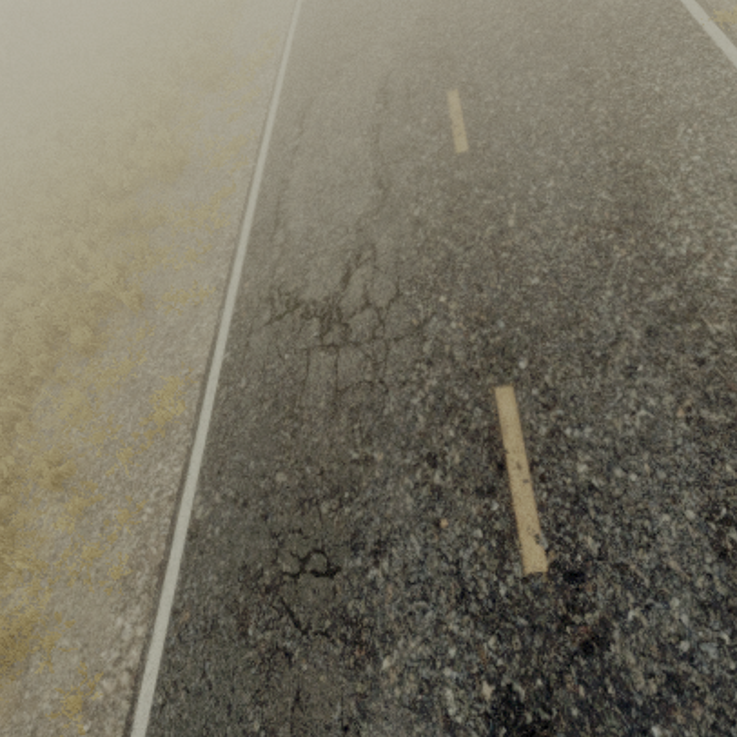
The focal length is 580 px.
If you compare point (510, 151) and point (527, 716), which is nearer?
point (527, 716)

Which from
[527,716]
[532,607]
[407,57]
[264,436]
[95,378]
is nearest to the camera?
[527,716]

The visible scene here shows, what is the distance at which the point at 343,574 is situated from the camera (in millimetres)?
5460

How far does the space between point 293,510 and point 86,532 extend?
2.93 metres

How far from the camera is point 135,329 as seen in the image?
907cm

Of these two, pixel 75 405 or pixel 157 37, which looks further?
pixel 157 37

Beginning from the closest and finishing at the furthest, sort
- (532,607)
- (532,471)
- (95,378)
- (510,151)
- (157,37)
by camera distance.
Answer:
(532,607)
(532,471)
(510,151)
(95,378)
(157,37)

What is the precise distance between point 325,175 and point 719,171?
5418mm

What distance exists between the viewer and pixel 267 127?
11132mm

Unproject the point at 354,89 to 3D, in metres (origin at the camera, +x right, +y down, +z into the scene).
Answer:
(-0.28, -5.31, 10.59)

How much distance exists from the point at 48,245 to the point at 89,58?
39.8 feet

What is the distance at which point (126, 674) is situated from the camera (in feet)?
19.2

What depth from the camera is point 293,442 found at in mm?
6504

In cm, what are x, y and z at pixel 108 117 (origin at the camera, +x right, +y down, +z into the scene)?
(-698, -673, 1443)

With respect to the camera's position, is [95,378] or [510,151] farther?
[95,378]

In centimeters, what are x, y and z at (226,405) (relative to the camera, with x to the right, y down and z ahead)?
(-181, 44, 722)

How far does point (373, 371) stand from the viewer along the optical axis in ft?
21.8

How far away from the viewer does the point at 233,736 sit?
16.6ft

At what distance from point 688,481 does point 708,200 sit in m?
3.33

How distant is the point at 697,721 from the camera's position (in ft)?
13.7

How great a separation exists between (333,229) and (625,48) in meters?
5.11

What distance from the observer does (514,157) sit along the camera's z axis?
25.9 ft

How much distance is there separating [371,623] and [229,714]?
144 centimetres
